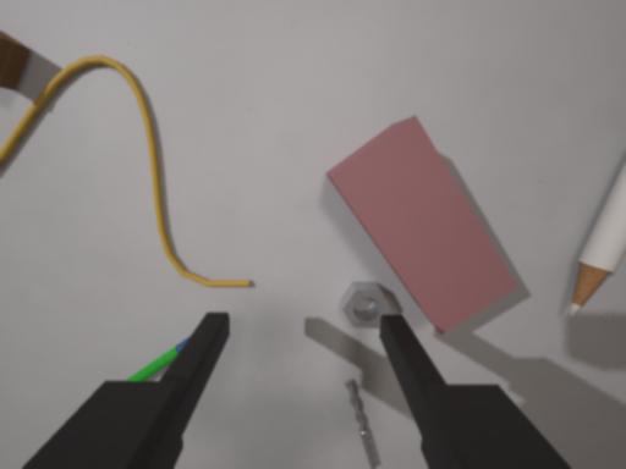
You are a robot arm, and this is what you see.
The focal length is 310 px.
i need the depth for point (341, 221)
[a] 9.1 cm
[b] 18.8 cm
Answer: b
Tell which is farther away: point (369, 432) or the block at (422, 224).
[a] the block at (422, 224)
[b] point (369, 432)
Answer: b
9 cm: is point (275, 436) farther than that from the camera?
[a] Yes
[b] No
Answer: a
